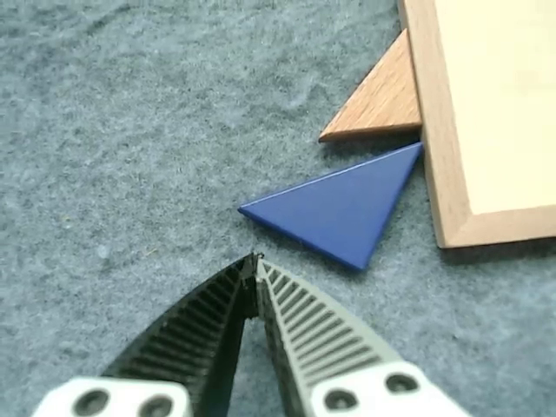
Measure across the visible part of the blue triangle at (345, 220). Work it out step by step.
Physical span ~ 3.3 cm
Opposite edges: (329, 175), (362, 268)
Span in the image = sqrt((362 - 329)**2 + (268 - 175)**2) = 99 px
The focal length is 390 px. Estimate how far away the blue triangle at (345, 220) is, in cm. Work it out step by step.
Depth = focal length * physical span / span in the image = 390 * 3.3 / 99 = 13.0 cm
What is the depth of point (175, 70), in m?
0.150
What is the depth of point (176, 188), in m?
0.146
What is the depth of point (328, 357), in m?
0.084
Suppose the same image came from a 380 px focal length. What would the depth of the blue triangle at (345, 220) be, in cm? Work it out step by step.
Depth = focal length * physical span / span in the image = 380 * 3.3 / 99 = 12.7 cm
